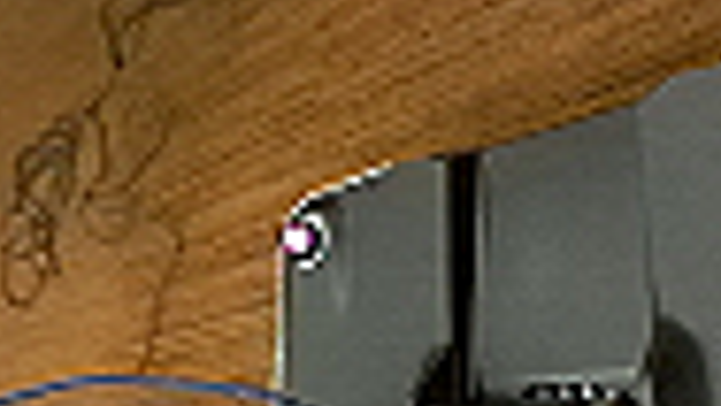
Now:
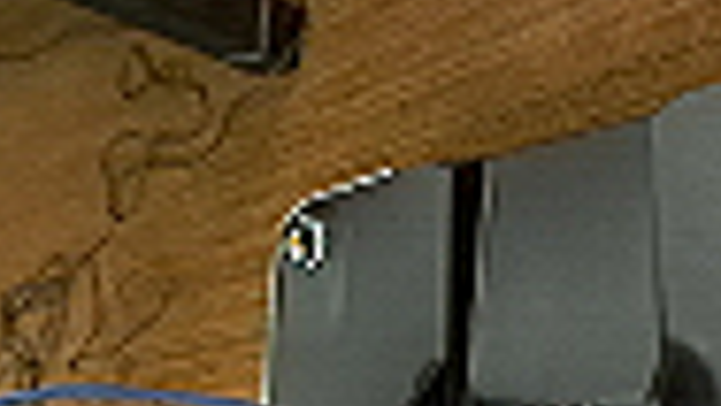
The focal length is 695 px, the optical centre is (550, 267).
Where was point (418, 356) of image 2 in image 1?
[422, 343]
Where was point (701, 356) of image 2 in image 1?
[691, 332]
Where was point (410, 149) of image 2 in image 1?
[408, 143]
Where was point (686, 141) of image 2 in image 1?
[671, 125]
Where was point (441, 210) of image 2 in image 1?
[438, 202]
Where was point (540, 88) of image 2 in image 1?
[531, 78]
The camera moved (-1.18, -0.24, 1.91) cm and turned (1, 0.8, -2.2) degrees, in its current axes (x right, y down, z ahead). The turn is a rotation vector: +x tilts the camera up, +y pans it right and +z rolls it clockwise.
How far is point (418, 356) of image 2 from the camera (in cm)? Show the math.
Match in image 1: (422, 343)
Lens distortion: small
Corrected for the turn = (422, 343) rotated by (-1, -0.8, 2.2) degrees = (409, 350)
Disparity in x = 409 - 418 = -9 px, too small to triangulate
Estimated depth ≈ 59.9 cm
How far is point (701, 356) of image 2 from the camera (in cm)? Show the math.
Match in image 1: (691, 332)
Lens distortion: small
Corrected for the turn = (691, 332) rotated by (-1, -0.8, 2.2) degrees = (678, 349)
Disparity in x = 678 - 701 = -23 px
Pixels from centre = 678 - 550 = 128 px
Depth = (focal length · move right - pixels from centre · move ahead) / disparity = (695 · (-1.18) - 128 · 1.91) / (-23) = (-820.1 - 244.48) / (-23) = -1064.58 / (-23) = 46.3 cm
